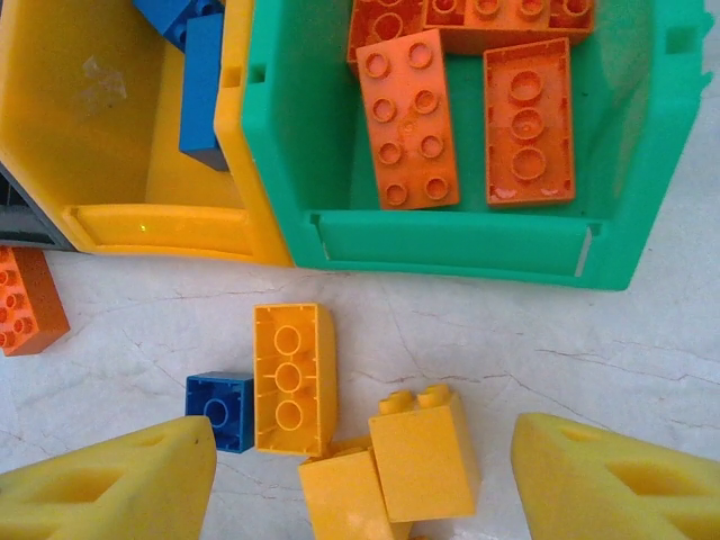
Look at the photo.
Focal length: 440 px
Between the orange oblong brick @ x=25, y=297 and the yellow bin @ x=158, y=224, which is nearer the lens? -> yellow bin
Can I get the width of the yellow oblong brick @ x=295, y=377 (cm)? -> 3.6
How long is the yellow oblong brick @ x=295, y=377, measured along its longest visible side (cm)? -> 6.4
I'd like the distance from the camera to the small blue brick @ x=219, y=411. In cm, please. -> 20.2
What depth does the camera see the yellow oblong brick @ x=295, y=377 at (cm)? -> 19.3
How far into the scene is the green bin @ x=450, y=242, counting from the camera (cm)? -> 15.3
